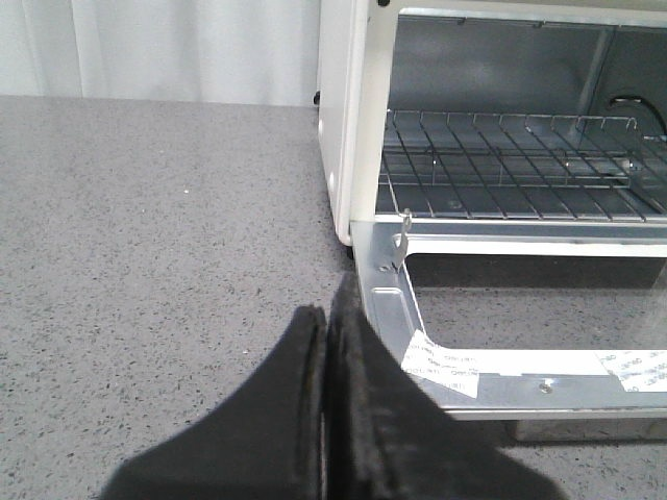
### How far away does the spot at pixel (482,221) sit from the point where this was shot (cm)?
Estimated at 37.6 cm.

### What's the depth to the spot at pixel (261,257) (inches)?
The camera is 15.6 in from the spot at pixel (261,257).

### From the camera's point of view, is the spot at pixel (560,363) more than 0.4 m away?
nope

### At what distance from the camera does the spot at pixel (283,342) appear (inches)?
It's about 4.0 in away.

